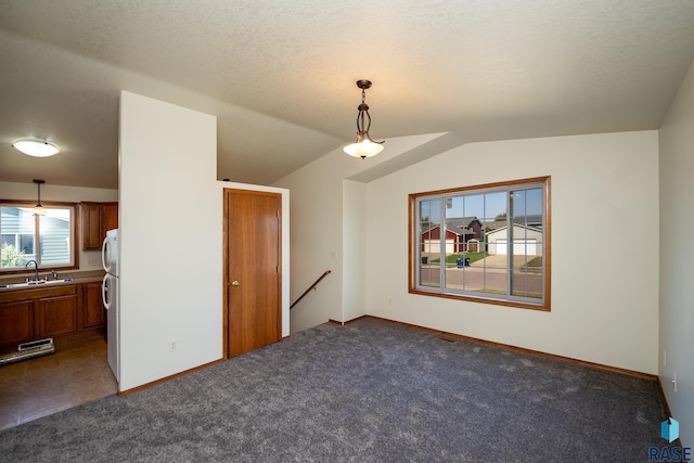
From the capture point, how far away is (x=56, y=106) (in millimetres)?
2895

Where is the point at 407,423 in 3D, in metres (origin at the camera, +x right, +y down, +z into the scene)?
(0.49, 1.56, 2.42)

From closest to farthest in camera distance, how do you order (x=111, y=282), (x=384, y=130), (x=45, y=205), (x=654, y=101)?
1. (x=654, y=101)
2. (x=111, y=282)
3. (x=384, y=130)
4. (x=45, y=205)

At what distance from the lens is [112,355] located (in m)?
3.31

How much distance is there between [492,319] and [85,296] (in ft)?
19.9

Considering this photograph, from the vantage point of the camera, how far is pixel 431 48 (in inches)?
77.8

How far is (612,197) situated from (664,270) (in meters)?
0.88

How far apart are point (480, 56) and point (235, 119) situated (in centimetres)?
279

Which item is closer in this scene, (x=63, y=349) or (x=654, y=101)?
(x=654, y=101)

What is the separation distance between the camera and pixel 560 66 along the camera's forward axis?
2045 millimetres

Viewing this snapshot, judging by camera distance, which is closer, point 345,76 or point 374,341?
point 345,76

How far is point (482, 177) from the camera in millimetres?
4203

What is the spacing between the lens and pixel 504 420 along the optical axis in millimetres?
2453

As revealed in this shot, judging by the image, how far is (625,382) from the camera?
3.03 meters

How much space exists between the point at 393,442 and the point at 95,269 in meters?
5.72

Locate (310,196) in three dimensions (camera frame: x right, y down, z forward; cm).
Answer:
(-68, -65, 555)

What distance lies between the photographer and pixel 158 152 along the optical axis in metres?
3.05

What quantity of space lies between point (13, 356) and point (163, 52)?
4131 millimetres

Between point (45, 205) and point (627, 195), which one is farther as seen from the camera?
point (45, 205)

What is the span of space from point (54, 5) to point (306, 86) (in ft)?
5.44

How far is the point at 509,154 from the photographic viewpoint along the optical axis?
3967 mm

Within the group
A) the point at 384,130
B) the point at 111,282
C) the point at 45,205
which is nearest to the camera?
the point at 111,282

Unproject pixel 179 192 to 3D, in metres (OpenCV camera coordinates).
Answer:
(-1.81, -0.42, 3.21)
